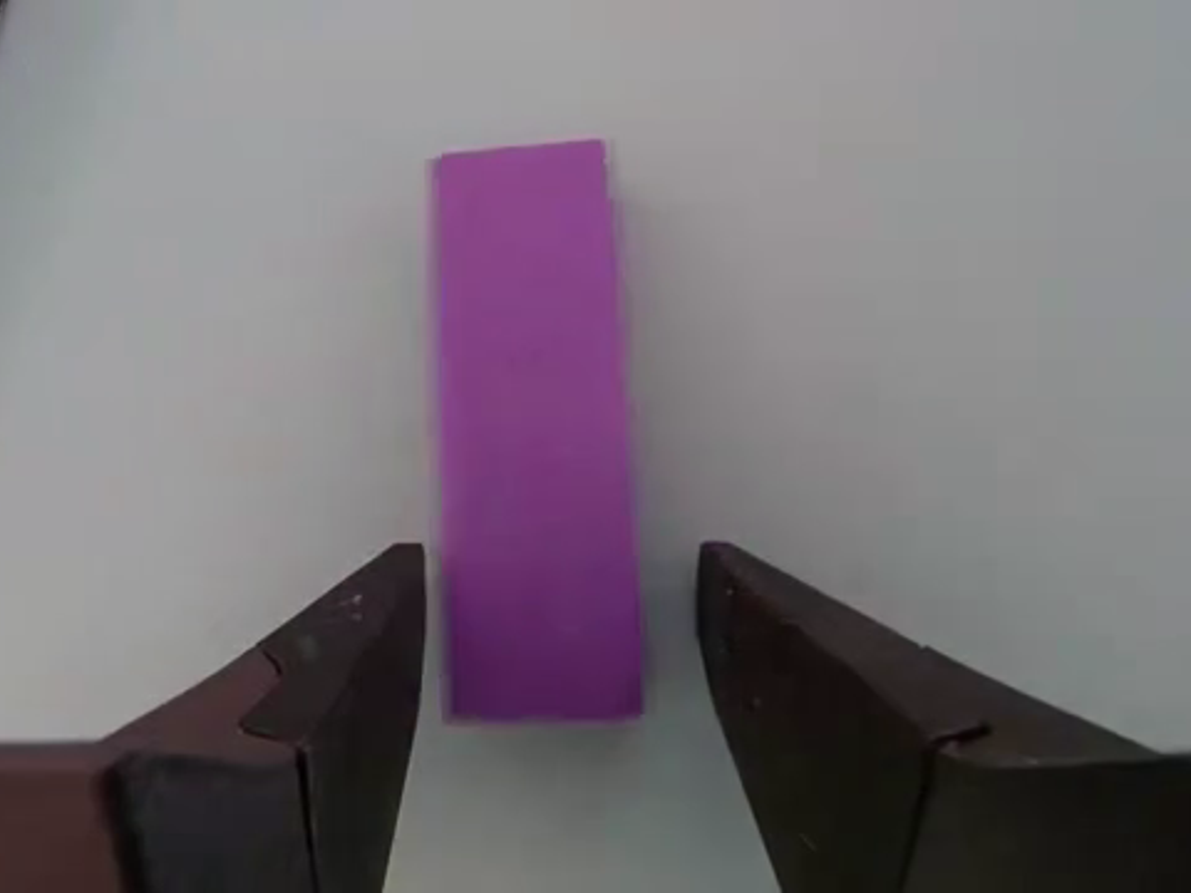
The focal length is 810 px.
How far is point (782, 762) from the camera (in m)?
0.082
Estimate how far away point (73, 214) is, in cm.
12.7
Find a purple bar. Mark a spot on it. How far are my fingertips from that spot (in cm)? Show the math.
Where the fingertips would meet: at (562, 594), depth ≈ 11.0 cm
Purple bar: at (539, 427), depth ≈ 9.9 cm
Ahead = object depth − fingertip depth = 9.9 − 11.0 = -1.1 cm
Right of the fingertips ≈ -0.4 cm
Down from the fingertips ≈ -2.2 cm
Straight-line distance = √(ahead² + right² + down²) = √((-1.1)² + (-0.4)² + (-2.2)²) = 2.5 cm
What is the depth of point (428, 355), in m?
0.115
